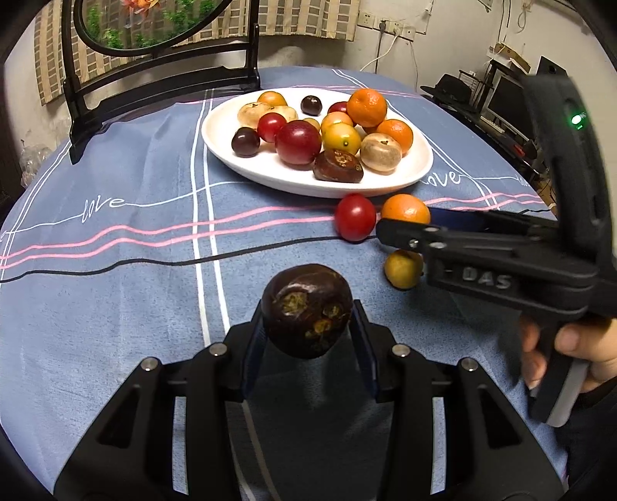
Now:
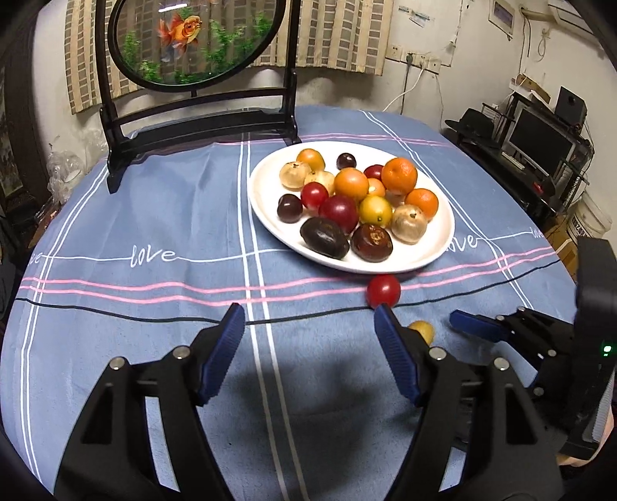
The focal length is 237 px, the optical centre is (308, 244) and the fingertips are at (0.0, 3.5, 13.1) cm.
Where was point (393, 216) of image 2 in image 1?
[361, 143]
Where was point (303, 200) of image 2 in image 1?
[260, 132]
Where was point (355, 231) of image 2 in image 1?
[318, 156]
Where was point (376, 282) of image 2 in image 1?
[345, 204]
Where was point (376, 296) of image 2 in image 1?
[346, 220]
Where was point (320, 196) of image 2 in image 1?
[278, 125]
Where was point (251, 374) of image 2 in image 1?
[193, 320]
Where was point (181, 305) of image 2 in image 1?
[122, 247]
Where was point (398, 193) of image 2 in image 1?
[367, 125]
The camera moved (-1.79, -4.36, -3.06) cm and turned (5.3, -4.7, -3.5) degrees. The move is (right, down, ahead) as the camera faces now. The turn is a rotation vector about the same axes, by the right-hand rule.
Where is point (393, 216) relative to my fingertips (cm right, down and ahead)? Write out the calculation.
Match in image 1: (361, 143)
Lens distortion: too large to triangulate
Depth ≈ 24.5 cm
Right of the camera ≈ 9.3 cm
Down from the camera ≈ -3.1 cm
From the fingertips = (right, down, depth) - fingertips = (9.3, -3.1, 24.5) - (0.0, 3.5, 13.1) = (9.3, -6.6, 11.4) cm
Between the fingers? no
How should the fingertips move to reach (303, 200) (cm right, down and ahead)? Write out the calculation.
Match in image 1: (260, 132)
Lens distortion: too large to triangulate
Depth ≈ 24.6 cm
Right of the camera = (x - centre x) * depth / focal length = (303 - 308) * 24.6 / 237 = -0.5 cm
Down from the camera = (y - centre y) * depth / focal length = (200 - 244) * 24.6 / 237 = -4.6 cm
From the fingertips = (right, down, depth) - fingertips = (-0.5, -4.6, 24.6) - (0.0, 3.5, 13.1) = (-0.5, -8.1, 11.5) cm
Between the fingers? no
